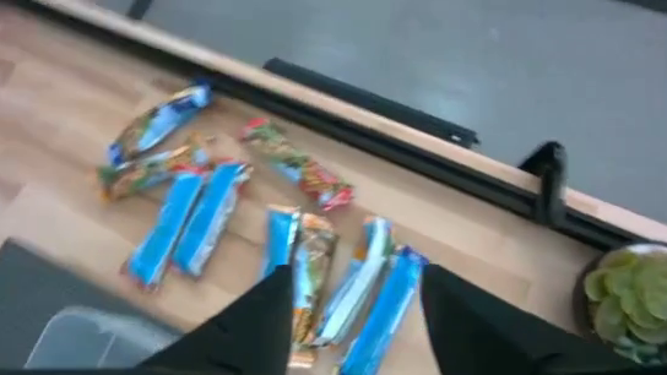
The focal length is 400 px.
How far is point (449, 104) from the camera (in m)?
1.286
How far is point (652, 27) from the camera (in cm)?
126.5
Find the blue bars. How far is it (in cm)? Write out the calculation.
Position in the image: (374, 311)
Edges: (369, 313), (398, 327)
Apparent span = sqrt((398 - 369)^2 + (327 - 313)^2) = 32 px
Actual span: about 2.8 cm
Distance from the camera = focal length * actual span / apparent span = 400 * 2.8 / 32 = 35.0 cm
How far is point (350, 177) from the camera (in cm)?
40.0
